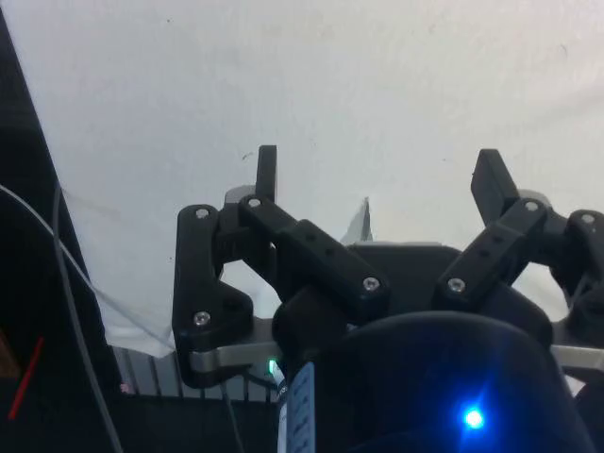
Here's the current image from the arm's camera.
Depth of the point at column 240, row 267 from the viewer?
The depth is 79.3cm.
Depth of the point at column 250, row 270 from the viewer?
The depth is 79.8cm.
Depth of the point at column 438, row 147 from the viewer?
The depth is 64.3cm.
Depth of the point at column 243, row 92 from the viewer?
The depth is 60.5cm.
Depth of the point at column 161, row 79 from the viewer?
The depth is 59.9cm.
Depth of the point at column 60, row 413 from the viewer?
The depth is 112.5cm.
